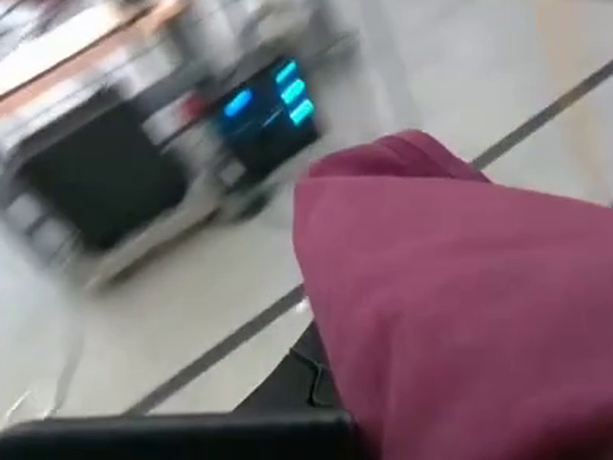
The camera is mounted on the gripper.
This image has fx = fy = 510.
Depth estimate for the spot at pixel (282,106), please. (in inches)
102.5
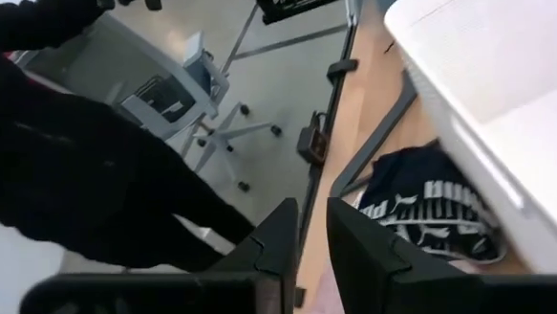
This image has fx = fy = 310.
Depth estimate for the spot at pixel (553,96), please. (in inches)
14.0
